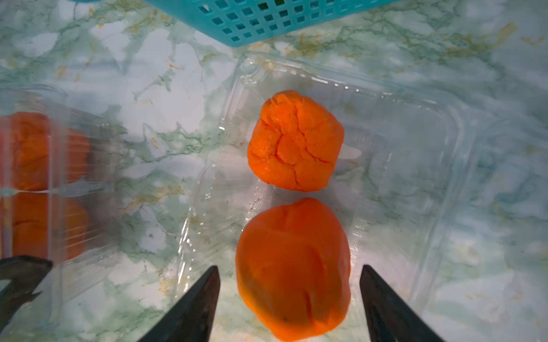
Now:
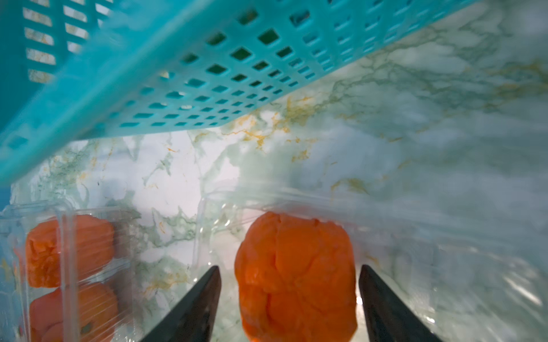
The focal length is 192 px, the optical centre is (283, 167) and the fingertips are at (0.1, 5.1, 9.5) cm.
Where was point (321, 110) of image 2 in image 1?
[328, 47]
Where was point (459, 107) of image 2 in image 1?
[424, 58]
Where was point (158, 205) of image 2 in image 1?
[151, 121]
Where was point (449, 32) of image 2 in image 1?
[424, 5]
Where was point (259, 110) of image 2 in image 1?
[274, 39]
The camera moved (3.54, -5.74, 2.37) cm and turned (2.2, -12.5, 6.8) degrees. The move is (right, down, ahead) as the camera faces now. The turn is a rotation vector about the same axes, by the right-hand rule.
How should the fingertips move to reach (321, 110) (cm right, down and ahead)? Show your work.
Match in image 1: (328, 47)
Lens distortion: small, but non-square pixels can throw off triangulation
Depth by eye ~ 12.9 cm
Right of the camera ~ 2.5 cm
Down from the camera ~ -3.6 cm
From the fingertips = (right, down, depth) - fingertips = (2.5, -3.6, 12.9) - (0.1, 5.1, 9.5) = (2.4, -8.7, 3.4) cm
Would the fingertips close on that exact spot? no
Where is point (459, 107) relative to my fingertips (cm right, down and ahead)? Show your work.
Match in image 1: (424, 58)
Lens distortion: small, but non-square pixels can throw off triangulation
Depth by eye ~ 10.1 cm
Right of the camera ~ 9.3 cm
Down from the camera ~ -3.0 cm
From the fingertips = (right, down, depth) - fingertips = (9.3, -3.0, 10.1) - (0.1, 5.1, 9.5) = (9.2, -8.1, 0.6) cm
Would the fingertips close on that exact spot? no
